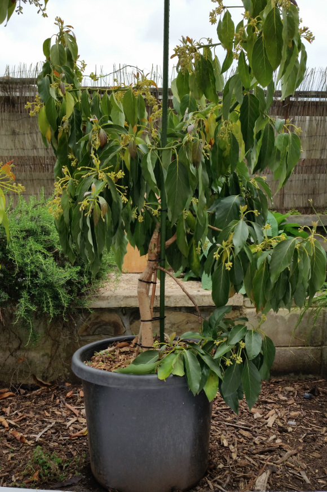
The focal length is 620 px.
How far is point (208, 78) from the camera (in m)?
2.023
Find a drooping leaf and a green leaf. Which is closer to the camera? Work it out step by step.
Drooping leaf: at (273, 37), depth ≈ 172.9 cm
Green leaf: at (177, 189), depth ≈ 204.8 cm
Depths: 172.9 < 204.8
Answer: drooping leaf
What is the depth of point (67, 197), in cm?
210.2
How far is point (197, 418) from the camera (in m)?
2.366
